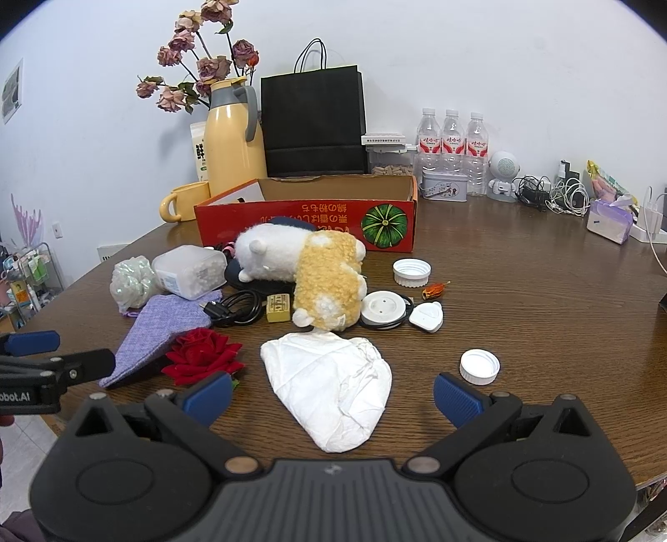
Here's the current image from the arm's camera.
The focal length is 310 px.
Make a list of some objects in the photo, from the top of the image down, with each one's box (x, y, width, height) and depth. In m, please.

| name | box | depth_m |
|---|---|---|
| black paper bag | [261, 65, 106, 112] | 0.656 |
| yellow thermos jug | [204, 77, 63, 119] | 0.587 |
| clear plastic bottle | [416, 108, 25, 46] | 0.678 |
| clear plastic bottle | [441, 109, 24, 63] | 0.664 |
| clear plastic bottle | [466, 112, 23, 84] | 0.648 |
| clear plastic container | [366, 145, 51, 31] | 0.657 |
| red cardboard box | [195, 175, 222, 77] | 0.376 |
| plush toy | [235, 223, 77, 59] | 0.266 |
| plush toy | [292, 230, 75, 101] | 0.235 |
| clear plastic container | [152, 245, 75, 55] | 0.304 |
| black cable | [203, 290, 61, 37] | 0.279 |
| white plastic lid | [361, 291, 45, 33] | 0.272 |
| small yellow box | [266, 294, 25, 29] | 0.278 |
| black cable | [357, 294, 58, 37] | 0.271 |
| red rose | [162, 328, 83, 57] | 0.197 |
| white cloth | [261, 331, 130, 121] | 0.194 |
| white plastic lid | [459, 349, 41, 37] | 0.202 |

